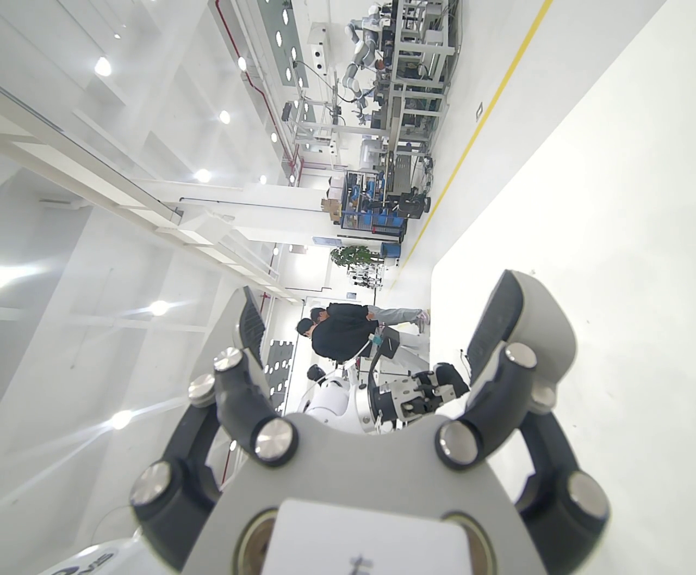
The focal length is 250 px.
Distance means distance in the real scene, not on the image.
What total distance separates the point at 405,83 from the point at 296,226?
10.473 ft

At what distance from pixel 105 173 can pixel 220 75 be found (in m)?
2.780

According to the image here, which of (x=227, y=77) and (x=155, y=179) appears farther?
(x=227, y=77)

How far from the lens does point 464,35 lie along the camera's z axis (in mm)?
2978

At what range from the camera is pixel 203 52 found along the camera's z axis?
4.270 metres

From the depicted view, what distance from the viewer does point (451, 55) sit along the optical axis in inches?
124.54

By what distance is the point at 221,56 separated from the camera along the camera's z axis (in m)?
4.599

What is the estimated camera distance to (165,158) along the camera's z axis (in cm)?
428.6

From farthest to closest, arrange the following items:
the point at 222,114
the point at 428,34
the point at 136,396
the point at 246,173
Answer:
the point at 246,173, the point at 222,114, the point at 136,396, the point at 428,34

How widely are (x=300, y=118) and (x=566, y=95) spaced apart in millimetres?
3973

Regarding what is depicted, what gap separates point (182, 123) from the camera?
425.8 centimetres

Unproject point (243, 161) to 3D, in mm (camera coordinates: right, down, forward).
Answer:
(-2835, -2431, 5455)

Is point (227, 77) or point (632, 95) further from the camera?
point (227, 77)

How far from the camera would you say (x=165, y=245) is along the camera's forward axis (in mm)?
4721

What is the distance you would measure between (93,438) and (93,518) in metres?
1.127

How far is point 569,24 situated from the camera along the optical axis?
4.129 ft

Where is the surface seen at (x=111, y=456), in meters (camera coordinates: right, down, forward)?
(-3.894, 2.818, 3.631)

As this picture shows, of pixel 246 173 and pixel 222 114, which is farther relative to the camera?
pixel 246 173

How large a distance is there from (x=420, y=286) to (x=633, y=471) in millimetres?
3683

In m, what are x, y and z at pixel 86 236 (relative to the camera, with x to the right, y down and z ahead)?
(-4.228, -0.486, 3.620)

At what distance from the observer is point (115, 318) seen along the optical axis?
12.543 ft

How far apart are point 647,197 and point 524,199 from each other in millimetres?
178

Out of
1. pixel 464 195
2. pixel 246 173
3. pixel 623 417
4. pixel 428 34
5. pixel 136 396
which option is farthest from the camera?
pixel 246 173
